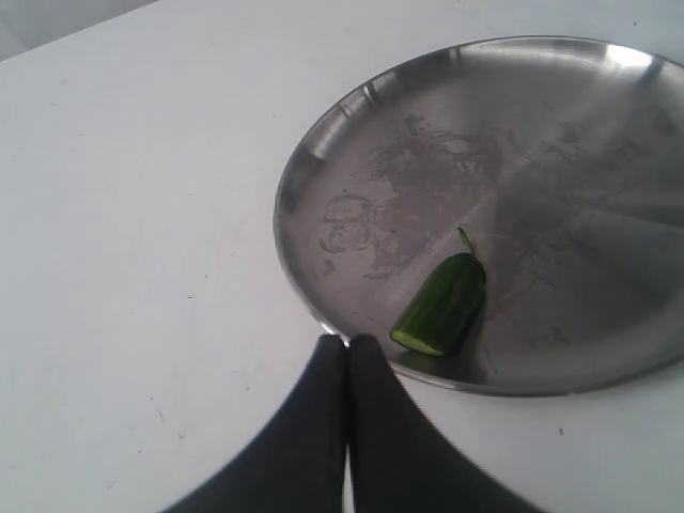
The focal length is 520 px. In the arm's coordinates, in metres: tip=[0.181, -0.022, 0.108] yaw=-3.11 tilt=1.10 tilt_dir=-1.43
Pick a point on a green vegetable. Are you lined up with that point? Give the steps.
Green vegetable: at (431, 325)
Going straight down, the gripper lands at: (403, 502)
Error right in the image: about 0.020 m
Error up in the image: about 0.051 m
Image right, in the arm's axes = (cos(yaw), sin(yaw)) = (cos(-3.11), sin(-3.11)) = (-1.000, -0.032)
Image up, in the arm's axes = (-sin(yaw), cos(yaw)) = (0.032, -1.000)
Move = error right * image right + error up * image up = 0.020 * (-1.000, -0.032) + 0.051 * (0.032, -1.000) = (-0.018, -0.052) m
Goal = tip + move = (0.181, -0.022) + (-0.018, -0.052) = (0.163, -0.074) m
Distance to move = sqrt((-0.018)^2 + (-0.052)^2) = 0.055 m
Lined up (within 0.02 m)? 0.055 >= 0.02, so no
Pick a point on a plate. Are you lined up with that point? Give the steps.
Plate: at (540, 143)
Going straight down, the gripper lands at: (403, 502)
Error right in the image: about 0.093 m
Error up in the image: about 0.181 m
Image right, in the arm's axes = (cos(yaw), sin(yaw)) = (cos(-3.11), sin(-3.11)) = (-1.000, -0.032)
Image up, in the arm's axes = (-sin(yaw), cos(yaw)) = (0.032, -1.000)
Move = error right * image right + error up * image up = 0.093 * (-1.000, -0.032) + 0.181 * (0.032, -1.000) = (-0.087, -0.184) m
Goal = tip + move = (0.181, -0.022) + (-0.087, -0.184) = (0.094, -0.206) m
Distance to move = sqrt((-0.087)^2 + (-0.184)^2) = 0.204 m
Lined up (within 0.02 m)? 0.204 >= 0.02, so no
